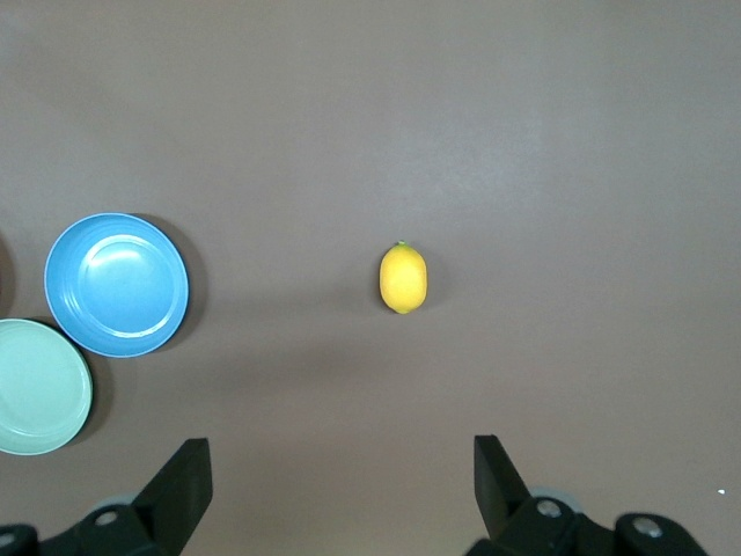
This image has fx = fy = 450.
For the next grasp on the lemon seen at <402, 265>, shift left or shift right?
Going by the photo, right.
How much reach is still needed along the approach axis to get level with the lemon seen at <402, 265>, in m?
0.401 m in the pointing direction.
